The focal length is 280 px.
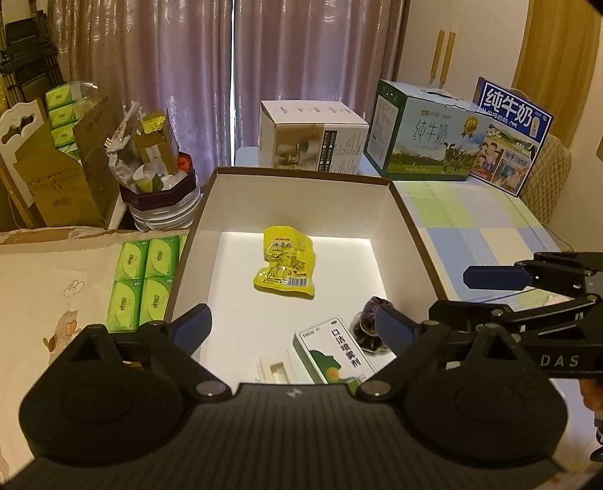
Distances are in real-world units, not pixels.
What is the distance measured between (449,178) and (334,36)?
100.9 cm

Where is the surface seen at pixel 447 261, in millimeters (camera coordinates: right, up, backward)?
(264, -40, -437)

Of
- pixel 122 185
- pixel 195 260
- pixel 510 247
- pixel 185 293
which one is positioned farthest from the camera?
pixel 122 185

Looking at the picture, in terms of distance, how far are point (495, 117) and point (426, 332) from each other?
753mm

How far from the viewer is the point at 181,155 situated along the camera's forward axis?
3.393ft

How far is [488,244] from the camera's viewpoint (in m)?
0.480

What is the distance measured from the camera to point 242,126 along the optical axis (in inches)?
55.30

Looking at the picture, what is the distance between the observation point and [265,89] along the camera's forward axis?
1307 mm

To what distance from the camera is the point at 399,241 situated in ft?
1.118

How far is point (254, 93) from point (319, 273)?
1.242m

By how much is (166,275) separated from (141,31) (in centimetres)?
126.3

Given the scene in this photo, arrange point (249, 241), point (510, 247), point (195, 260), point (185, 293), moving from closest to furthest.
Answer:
point (185, 293) → point (195, 260) → point (249, 241) → point (510, 247)

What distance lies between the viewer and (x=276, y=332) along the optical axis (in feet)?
1.051

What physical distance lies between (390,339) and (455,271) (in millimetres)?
380

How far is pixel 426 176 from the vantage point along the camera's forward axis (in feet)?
2.006

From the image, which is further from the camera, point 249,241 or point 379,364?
point 249,241

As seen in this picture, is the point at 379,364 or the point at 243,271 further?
the point at 243,271

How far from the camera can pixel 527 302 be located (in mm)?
376

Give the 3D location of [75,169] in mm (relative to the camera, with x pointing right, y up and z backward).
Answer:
(-687, 212, -655)

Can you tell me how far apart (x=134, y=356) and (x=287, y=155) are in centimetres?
45.0

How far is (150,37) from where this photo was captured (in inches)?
38.76

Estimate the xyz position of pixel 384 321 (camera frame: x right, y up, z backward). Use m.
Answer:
(0.043, -0.041, -0.129)
